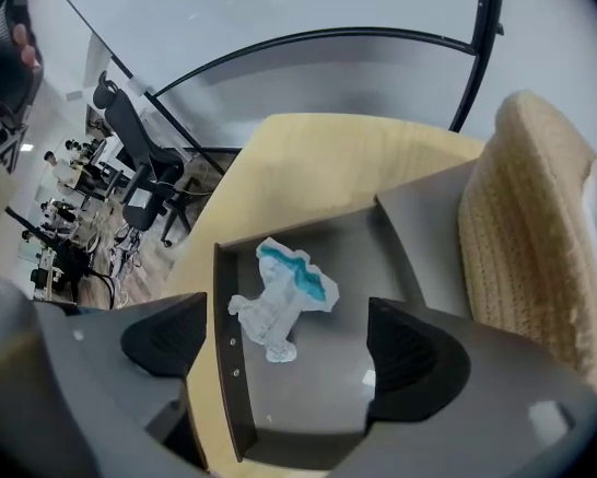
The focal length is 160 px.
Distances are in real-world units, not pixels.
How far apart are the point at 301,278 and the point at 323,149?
0.20 metres

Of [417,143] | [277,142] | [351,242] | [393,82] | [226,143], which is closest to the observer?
[351,242]

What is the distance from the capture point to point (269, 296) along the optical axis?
0.457 feet

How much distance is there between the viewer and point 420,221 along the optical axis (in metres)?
0.12

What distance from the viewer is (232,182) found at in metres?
0.26

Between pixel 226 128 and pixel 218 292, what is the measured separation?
4.506 feet

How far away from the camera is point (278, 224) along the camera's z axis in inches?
8.34

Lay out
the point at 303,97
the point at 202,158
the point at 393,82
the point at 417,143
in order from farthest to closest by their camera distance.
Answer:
the point at 202,158 → the point at 303,97 → the point at 393,82 → the point at 417,143

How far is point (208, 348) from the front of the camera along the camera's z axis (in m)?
0.17

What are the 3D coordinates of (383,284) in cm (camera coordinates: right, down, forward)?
(7.9, 4.4, 14.6)

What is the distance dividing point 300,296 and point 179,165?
141.6 cm

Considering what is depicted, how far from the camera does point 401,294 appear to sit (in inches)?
5.41

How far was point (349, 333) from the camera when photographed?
0.14 meters

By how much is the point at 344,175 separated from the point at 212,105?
1.25 metres

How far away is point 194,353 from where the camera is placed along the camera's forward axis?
0.07 meters

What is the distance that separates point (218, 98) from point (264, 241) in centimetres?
120.0

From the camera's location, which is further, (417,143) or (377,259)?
(417,143)

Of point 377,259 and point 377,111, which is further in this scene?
point 377,111

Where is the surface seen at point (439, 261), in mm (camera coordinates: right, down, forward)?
(103, 19, 103)

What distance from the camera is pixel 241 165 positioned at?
0.869ft

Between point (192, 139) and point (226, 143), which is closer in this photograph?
point (192, 139)

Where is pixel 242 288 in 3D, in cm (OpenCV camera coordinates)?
(-6.6, 5.9, 18.6)

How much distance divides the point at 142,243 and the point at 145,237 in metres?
0.08
